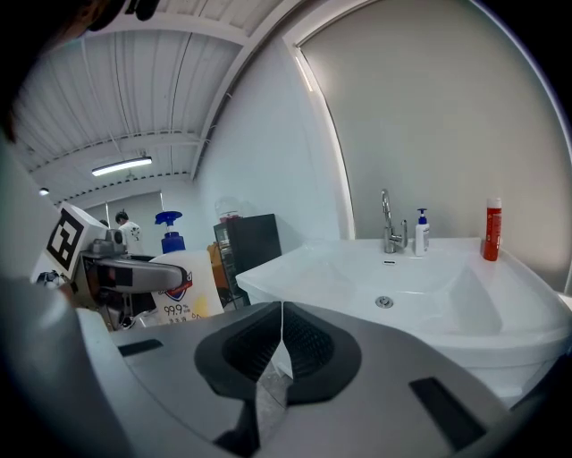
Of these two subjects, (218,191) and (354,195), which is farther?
(218,191)

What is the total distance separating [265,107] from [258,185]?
66.7 centimetres

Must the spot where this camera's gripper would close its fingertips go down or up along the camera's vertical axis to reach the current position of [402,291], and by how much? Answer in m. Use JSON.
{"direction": "down", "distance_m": 0.103}

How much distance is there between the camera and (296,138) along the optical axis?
75.2cm

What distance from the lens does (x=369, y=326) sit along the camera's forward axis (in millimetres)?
60

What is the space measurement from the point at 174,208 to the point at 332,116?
3914 mm

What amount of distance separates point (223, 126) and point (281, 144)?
1328 mm

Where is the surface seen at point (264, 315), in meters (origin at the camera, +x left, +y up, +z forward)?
(0.013, -0.056, 0.082)

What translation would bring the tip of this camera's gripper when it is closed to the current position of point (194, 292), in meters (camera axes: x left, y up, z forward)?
(0.100, -0.018, 0.028)

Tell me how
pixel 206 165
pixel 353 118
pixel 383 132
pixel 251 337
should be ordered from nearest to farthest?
pixel 251 337 → pixel 383 132 → pixel 353 118 → pixel 206 165

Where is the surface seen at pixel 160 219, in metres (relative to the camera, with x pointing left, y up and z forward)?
(0.167, 0.016, 0.144)

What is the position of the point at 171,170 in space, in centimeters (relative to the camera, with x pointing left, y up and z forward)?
(289.7, 155.8, 267.2)

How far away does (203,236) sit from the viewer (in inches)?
132.87

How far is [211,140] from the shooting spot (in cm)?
194.1

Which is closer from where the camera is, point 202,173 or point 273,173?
point 273,173

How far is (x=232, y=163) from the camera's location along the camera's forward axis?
56.56 inches

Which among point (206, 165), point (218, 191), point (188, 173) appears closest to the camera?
point (218, 191)

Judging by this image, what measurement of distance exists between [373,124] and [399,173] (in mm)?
313

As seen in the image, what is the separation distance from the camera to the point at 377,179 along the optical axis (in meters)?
0.617

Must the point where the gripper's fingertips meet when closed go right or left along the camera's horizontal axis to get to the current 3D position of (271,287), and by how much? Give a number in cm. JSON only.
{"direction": "left", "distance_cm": 3.7}

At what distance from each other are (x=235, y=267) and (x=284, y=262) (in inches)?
16.65

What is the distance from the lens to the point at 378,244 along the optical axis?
1.754 feet

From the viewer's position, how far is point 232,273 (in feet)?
3.340

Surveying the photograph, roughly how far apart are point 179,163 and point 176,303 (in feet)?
12.584

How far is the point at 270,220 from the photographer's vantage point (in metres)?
1.031

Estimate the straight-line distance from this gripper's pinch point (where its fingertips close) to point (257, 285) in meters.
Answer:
0.363

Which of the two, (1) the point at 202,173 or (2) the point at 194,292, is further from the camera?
(1) the point at 202,173
